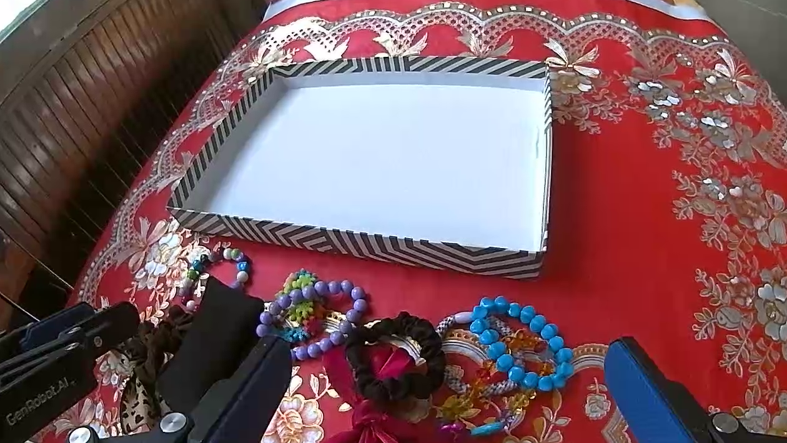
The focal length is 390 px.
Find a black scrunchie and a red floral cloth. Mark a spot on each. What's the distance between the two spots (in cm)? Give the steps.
Black scrunchie: pixel (419, 385), depth ≈ 19.9 cm
Red floral cloth: pixel (696, 238), depth ≈ 26.1 cm
Gap in the image plane ≈ 23.0 cm
Depth gap = 26.1 - 19.9 = 6.2 cm
Straight-line distance = √(gap in the image plane² + depth gap²) = √(23.0² + 6.2²) = 23.8 cm
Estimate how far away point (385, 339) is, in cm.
24.4
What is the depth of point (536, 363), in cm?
22.3
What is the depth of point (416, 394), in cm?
19.6
